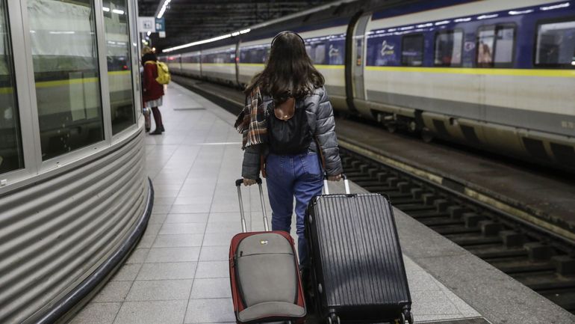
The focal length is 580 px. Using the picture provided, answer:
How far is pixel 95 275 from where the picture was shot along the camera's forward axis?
3.79 meters

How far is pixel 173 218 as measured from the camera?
580 centimetres

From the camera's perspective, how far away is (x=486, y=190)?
22.8 feet

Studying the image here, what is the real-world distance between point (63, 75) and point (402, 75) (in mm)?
8695

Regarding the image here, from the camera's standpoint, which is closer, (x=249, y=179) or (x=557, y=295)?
(x=249, y=179)

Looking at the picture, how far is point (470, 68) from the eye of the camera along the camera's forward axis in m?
9.09

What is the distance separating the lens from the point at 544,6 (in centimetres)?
738

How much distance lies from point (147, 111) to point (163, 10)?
12152mm

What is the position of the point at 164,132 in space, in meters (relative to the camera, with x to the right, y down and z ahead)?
(-2.70, -0.66, 12.79)

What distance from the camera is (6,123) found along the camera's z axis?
290 centimetres

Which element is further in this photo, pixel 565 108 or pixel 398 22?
pixel 398 22

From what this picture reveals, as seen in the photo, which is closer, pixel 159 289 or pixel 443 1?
pixel 159 289

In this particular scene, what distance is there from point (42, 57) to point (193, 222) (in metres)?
2.66

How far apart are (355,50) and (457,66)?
173 inches

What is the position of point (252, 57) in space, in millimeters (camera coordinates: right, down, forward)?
(-1548, -4563, 25422)

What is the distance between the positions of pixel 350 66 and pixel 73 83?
35.6 feet

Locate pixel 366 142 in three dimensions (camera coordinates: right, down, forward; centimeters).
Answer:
(159, -39, 1178)

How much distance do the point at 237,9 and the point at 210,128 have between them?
26.3 meters

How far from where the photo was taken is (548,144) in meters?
7.52

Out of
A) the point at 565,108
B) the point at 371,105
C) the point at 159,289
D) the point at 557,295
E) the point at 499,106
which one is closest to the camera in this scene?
the point at 159,289

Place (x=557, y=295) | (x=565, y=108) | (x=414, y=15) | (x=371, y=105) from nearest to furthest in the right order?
1. (x=557, y=295)
2. (x=565, y=108)
3. (x=414, y=15)
4. (x=371, y=105)

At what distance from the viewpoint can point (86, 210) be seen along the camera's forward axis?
3771 millimetres

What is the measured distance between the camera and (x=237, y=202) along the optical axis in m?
6.43
